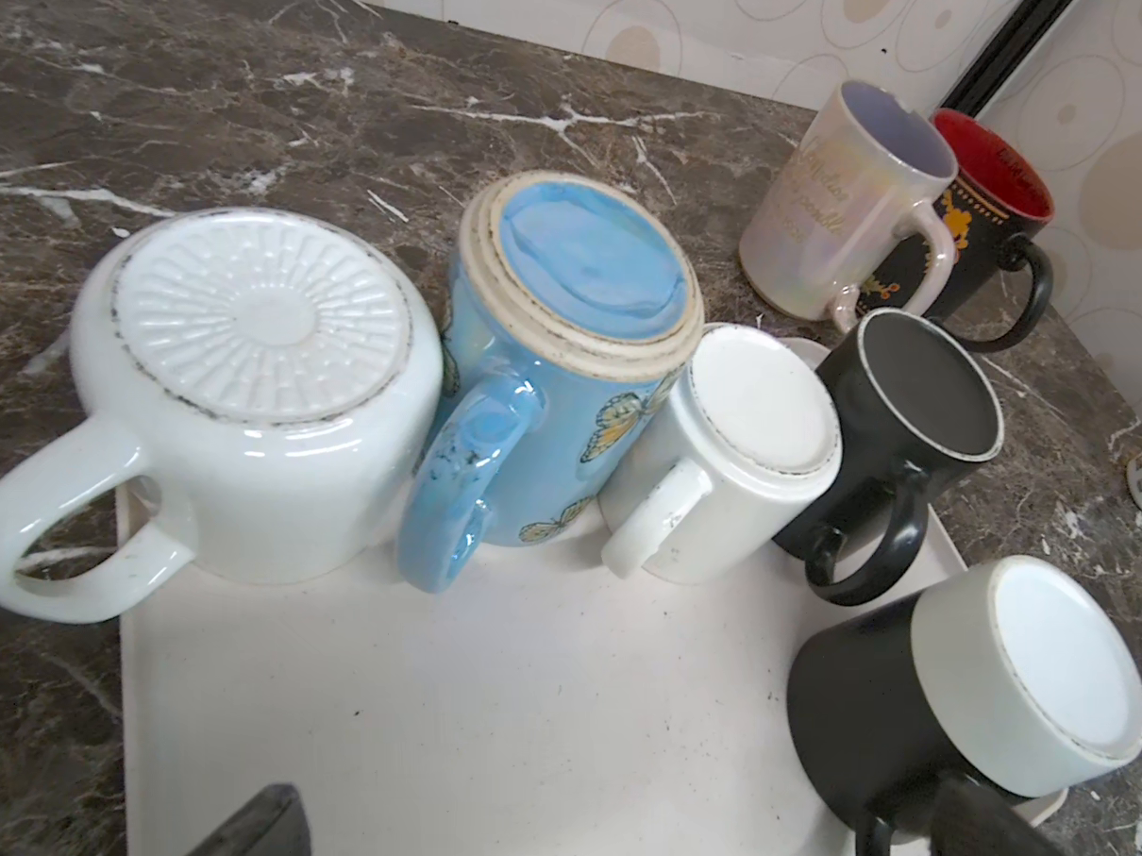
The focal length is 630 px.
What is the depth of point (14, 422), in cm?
22.1
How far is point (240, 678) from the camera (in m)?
0.21
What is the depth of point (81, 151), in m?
0.28
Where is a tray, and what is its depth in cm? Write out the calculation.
Pixel: (511, 731)
Edges: (128, 795), (803, 775)
Apparent size = √((803 − 128)² + (795 − 775)²) = 675 px
Physical size ≈ 23.5 cm
Depth = focal length × physical size ÷ apparent size = 630 × 23.5 ÷ 675 = 21.9 cm
